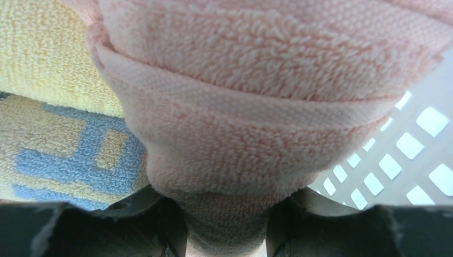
Which is nearer to the fingers' tips: the rolled pink towel at 256,106 or the white basket at 405,150? Reply in plain English. Measured against the rolled pink towel at 256,106 and the white basket at 405,150, the gripper tips sit closer to the rolled pink towel.
